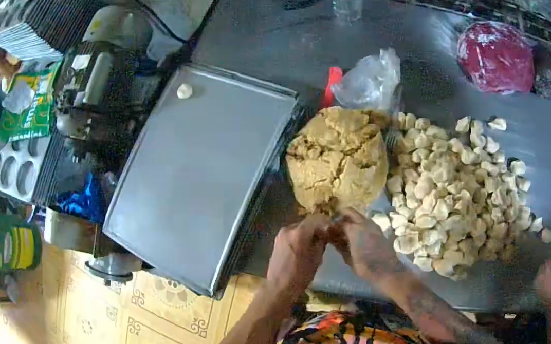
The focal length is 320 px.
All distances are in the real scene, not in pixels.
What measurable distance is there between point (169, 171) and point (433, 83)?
0.654 metres

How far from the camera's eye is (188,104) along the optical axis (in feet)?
2.346

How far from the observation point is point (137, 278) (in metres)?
1.445

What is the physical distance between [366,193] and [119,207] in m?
0.568

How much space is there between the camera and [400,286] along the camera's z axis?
1.365 ft

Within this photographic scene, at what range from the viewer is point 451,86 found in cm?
66.2

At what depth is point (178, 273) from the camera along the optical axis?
0.639 meters

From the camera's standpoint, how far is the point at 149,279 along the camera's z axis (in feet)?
4.749

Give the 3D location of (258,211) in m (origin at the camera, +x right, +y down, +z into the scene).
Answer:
(-0.038, 0.085, 0.691)

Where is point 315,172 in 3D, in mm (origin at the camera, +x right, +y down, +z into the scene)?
(79, 1, 612)

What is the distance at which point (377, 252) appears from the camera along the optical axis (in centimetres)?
44.0

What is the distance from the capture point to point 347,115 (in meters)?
0.617

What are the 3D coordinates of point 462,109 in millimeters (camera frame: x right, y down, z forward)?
(438, -155, 650)

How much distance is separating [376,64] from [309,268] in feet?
1.660

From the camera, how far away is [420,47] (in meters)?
0.691

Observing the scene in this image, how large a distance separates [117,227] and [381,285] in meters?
0.598
